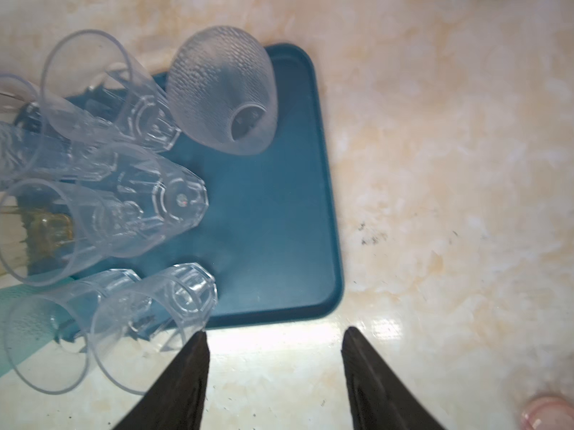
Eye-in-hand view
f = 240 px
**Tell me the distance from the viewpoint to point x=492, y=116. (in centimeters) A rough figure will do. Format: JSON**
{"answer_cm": 24}

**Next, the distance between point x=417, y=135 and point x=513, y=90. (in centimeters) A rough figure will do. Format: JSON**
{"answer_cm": 9}

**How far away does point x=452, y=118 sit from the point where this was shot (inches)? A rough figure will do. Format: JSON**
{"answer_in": 10}

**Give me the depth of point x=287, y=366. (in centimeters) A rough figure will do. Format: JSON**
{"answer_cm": 28}

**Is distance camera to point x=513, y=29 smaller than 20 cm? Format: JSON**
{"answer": false}

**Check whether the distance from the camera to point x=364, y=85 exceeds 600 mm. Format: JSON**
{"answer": false}

